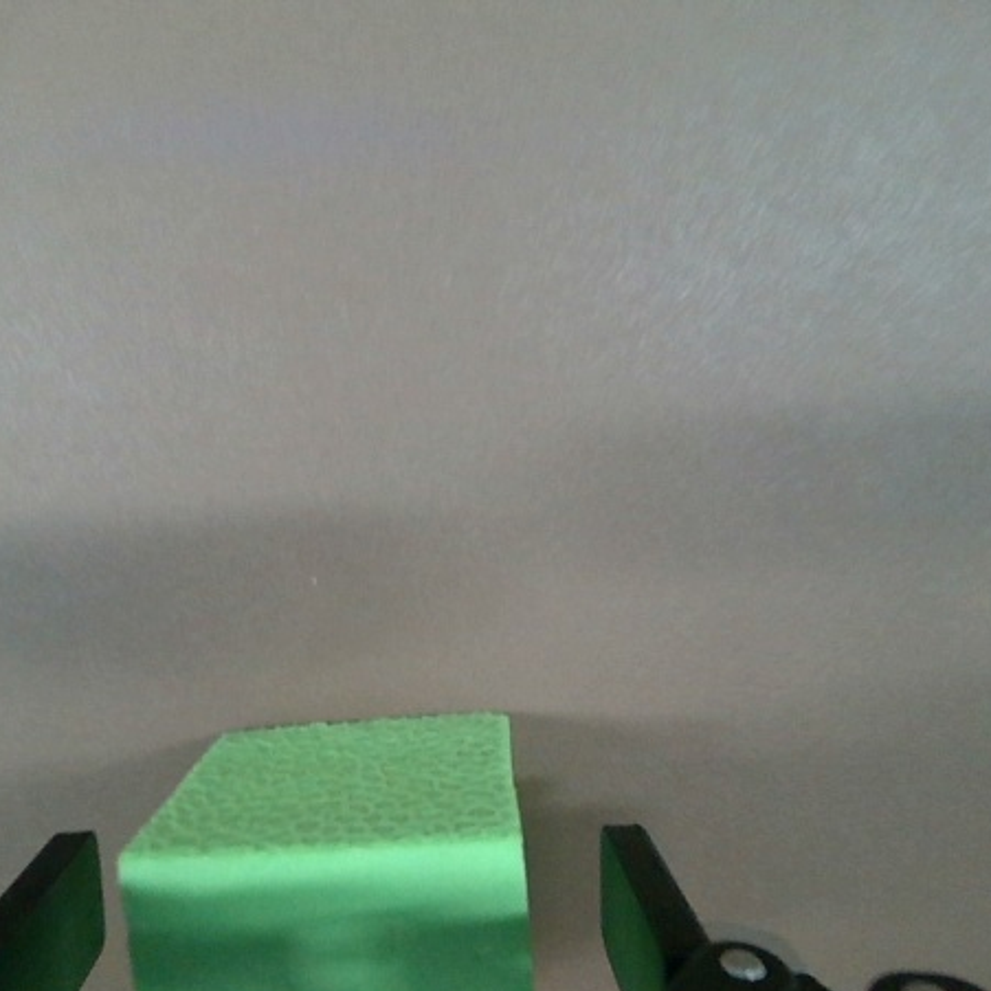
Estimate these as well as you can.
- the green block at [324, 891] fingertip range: 0.044m.
